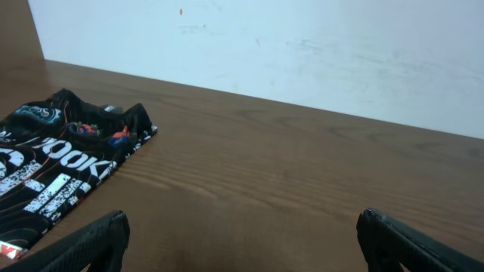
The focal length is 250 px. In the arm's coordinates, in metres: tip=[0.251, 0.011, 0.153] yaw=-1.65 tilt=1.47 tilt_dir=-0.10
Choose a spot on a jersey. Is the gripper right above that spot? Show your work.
Jersey: pixel (61, 162)
Where the gripper would land: below the picture
Gap right in the picture ~ -0.200 m
Gap up in the picture ~ 0.173 m
Picture right, in the arm's axes = (cos(yaw), sin(yaw)) = (cos(-1.65), sin(-1.65)) = (-0.079, -0.997)
Picture up, in the arm's axes = (-sin(yaw), cos(yaw)) = (0.997, -0.079)
Move = gap right * picture right + gap up * picture up = -0.200 * (-0.079, -0.997) + 0.173 * (0.997, -0.079) = (0.188, 0.186) m
New position = tip + move = (0.251, 0.011) + (0.188, 0.186) = (0.439, 0.197) m
Distance to move = sqrt(0.188**2 + 0.186**2) = 0.264 m
Lined up (within 0.02 m)? 0.264 >= 0.02, so no
